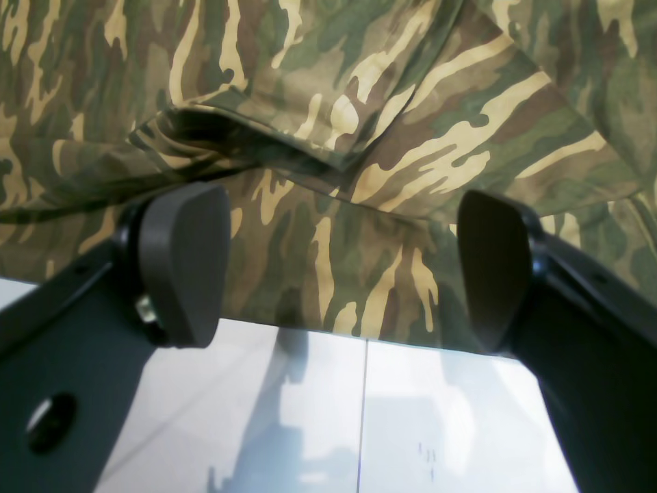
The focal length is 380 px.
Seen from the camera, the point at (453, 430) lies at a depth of seven inches.
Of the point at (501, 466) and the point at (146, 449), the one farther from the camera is the point at (146, 449).
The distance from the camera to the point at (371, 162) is eight inches.
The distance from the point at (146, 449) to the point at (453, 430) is six inches.
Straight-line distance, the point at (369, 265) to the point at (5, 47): twelve inches.
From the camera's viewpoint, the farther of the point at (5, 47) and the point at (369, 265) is the point at (5, 47).
